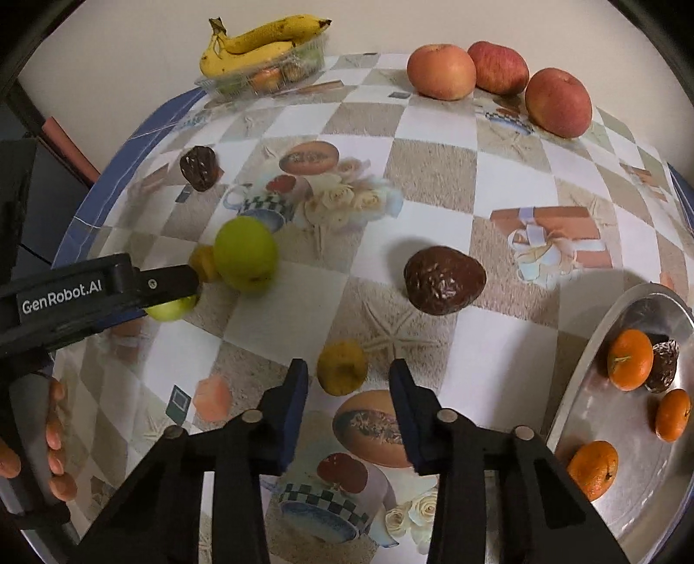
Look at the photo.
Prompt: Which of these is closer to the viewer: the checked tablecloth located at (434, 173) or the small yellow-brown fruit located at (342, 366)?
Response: small yellow-brown fruit

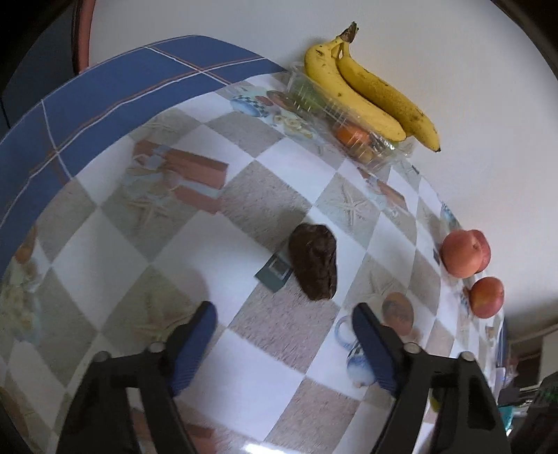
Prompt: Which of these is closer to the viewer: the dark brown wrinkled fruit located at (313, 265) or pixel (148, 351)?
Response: pixel (148, 351)

